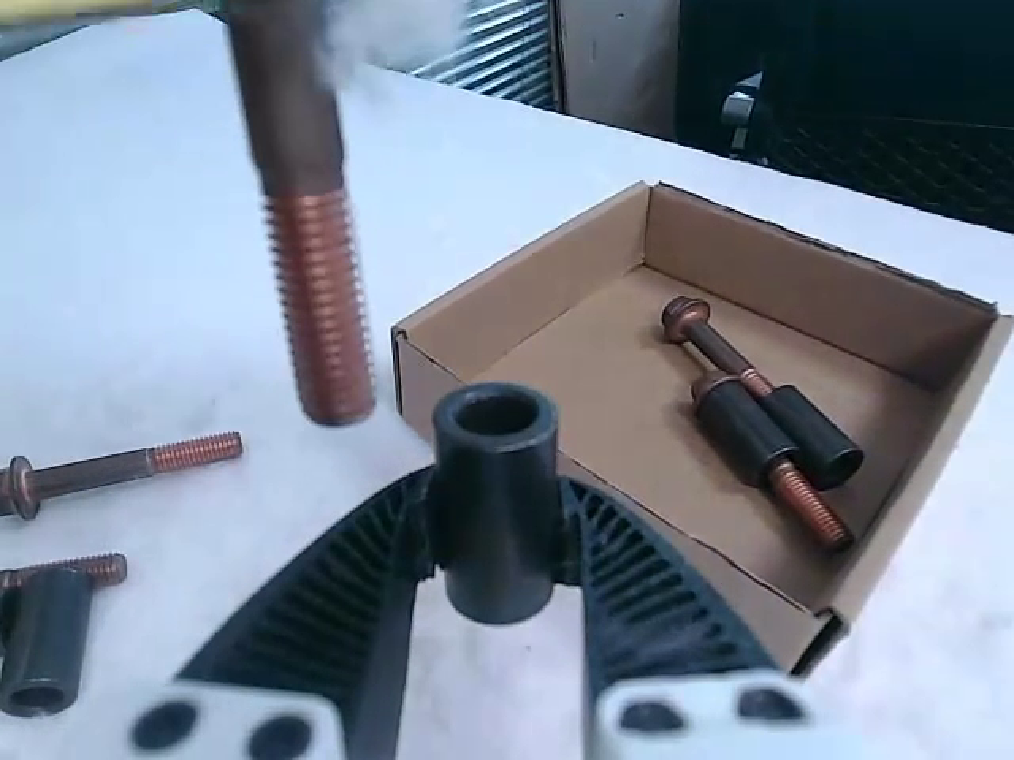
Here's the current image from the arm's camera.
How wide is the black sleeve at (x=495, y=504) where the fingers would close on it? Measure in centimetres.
2.2

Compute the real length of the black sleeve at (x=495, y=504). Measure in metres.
0.043

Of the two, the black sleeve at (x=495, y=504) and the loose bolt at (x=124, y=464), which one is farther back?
loose bolt

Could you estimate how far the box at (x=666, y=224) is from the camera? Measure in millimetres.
323

